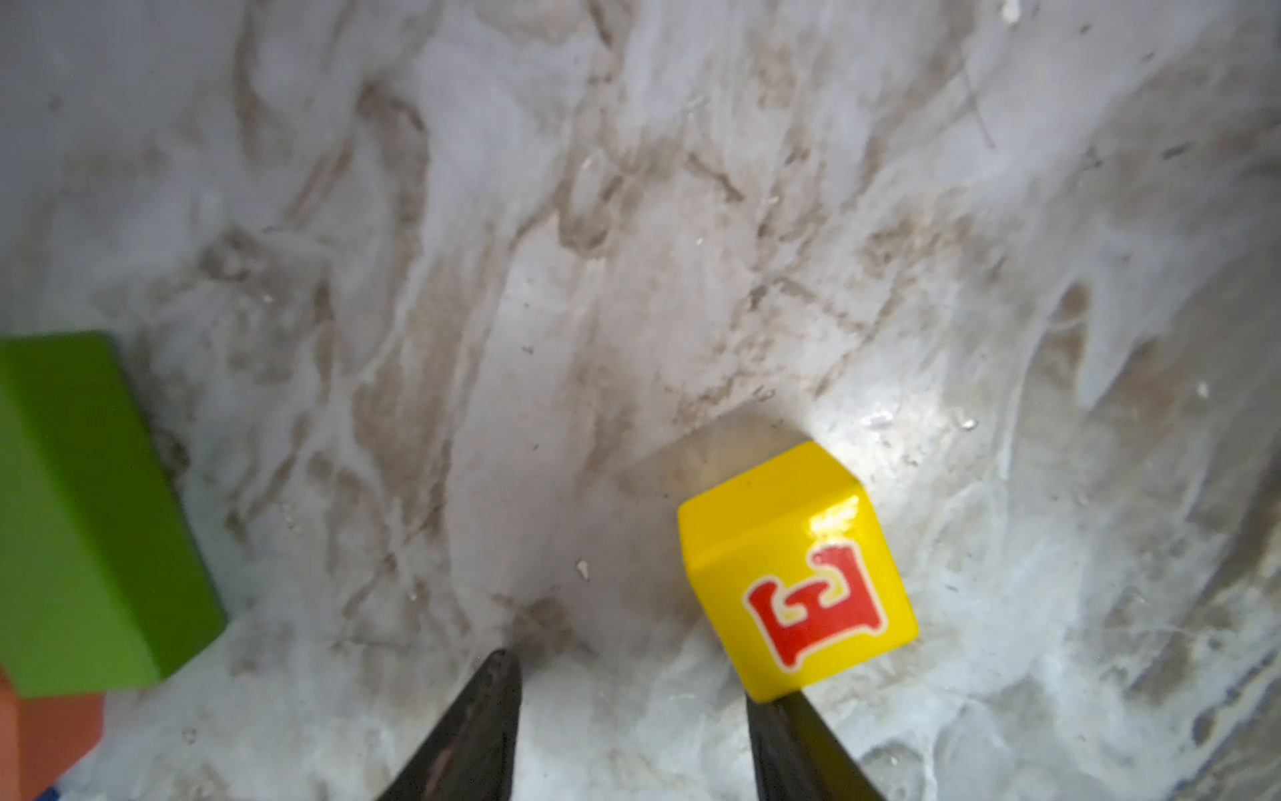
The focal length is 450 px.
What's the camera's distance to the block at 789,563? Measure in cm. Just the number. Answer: 6.9
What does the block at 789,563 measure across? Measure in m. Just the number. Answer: 0.029
